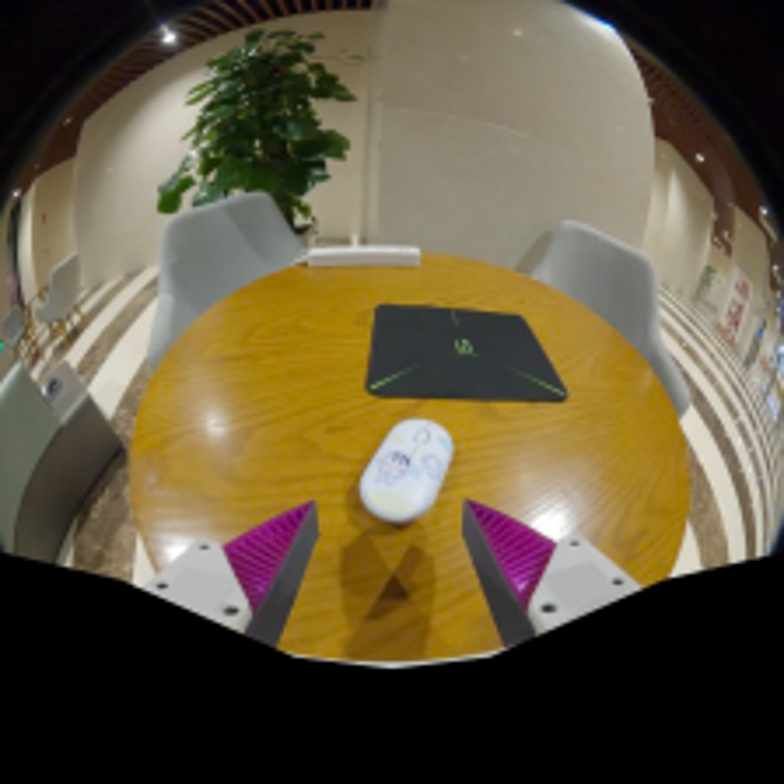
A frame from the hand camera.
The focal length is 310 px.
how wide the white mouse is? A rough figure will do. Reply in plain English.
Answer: The white mouse is approximately 2 in in width.
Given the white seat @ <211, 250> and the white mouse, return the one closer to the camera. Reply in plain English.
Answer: Between the white seat @ <211, 250> and the white mouse, the lens is nearest to the white mouse.
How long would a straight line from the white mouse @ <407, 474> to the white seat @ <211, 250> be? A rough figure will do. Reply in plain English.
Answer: The direct distance between the white mouse @ <407, 474> and the white seat @ <211, 250> works out to 44 in.
